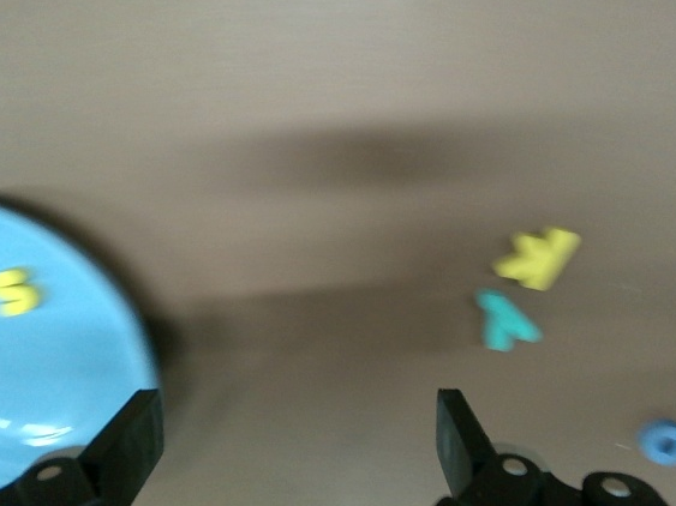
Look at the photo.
[INFO] the blue plate at column 47, row 353 from gripper fingertips: 0.165 m
